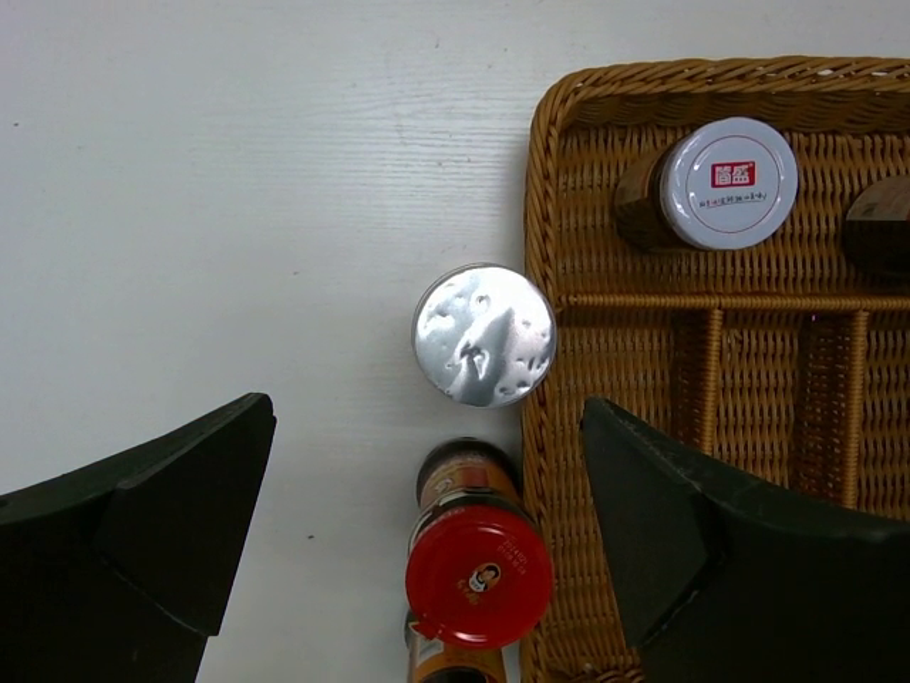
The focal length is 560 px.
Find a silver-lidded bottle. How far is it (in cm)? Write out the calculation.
Location: (482, 336)
Opposite edges: (413, 336), (556, 336)
Apparent size = 556 - 413 = 143 px
Real size ≈ 5.7 cm
Distance = focal length · real size / apparent size = 560 · 5.7 / 143 = 22.3 cm
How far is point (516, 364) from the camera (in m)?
0.220
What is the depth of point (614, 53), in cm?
35.2
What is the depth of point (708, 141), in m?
0.257
